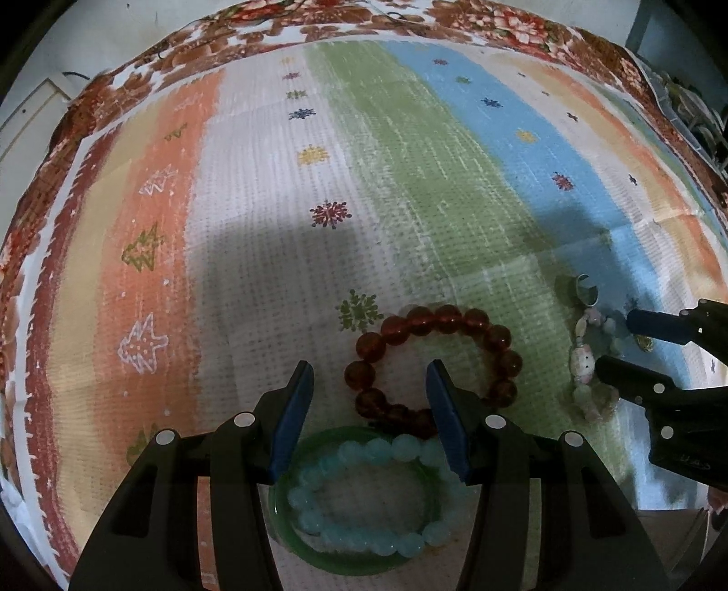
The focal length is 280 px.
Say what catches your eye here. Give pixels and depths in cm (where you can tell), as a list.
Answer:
- pale blue bead bracelet (364, 454)
- red bead bracelet (455, 318)
- striped cloth (255, 237): 14.7 cm
- green bangle (345, 562)

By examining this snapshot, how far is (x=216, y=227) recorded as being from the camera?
5.89 inches

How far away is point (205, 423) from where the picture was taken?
10.8 centimetres

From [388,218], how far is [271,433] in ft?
0.406

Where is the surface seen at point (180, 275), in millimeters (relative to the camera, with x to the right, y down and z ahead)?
(-112, -14, 138)

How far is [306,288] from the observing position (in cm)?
13.6

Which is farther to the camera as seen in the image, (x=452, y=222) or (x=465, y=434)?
(x=452, y=222)

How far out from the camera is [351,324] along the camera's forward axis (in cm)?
13.0

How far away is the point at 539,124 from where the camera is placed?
208 mm

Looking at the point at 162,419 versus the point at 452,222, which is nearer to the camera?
the point at 162,419

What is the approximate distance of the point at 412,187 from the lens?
0.163 metres

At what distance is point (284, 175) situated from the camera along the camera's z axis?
0.165 m

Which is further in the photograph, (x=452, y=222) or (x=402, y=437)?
(x=452, y=222)

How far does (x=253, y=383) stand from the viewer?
118mm

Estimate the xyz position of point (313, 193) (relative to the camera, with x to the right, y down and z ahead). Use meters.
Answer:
(-0.034, -0.065, 0.159)

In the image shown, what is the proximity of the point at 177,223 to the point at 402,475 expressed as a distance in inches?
7.83

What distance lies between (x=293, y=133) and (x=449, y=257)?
15.2 centimetres

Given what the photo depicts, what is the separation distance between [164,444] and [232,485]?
29 mm
